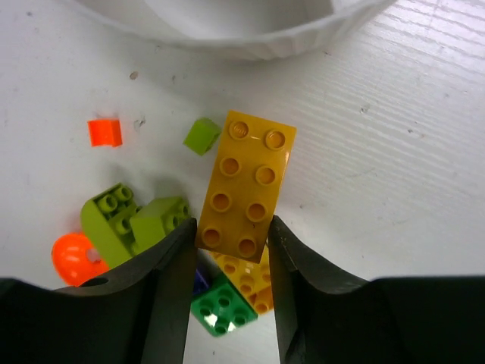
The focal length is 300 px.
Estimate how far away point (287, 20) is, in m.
0.148
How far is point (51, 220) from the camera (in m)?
0.218
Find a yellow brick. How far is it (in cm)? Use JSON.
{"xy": [256, 144], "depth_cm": 13.1}
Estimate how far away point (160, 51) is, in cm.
16.4
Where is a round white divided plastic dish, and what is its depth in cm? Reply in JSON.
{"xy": [243, 29], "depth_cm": 15.3}
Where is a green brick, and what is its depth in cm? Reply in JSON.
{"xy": [221, 309], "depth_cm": 19.1}
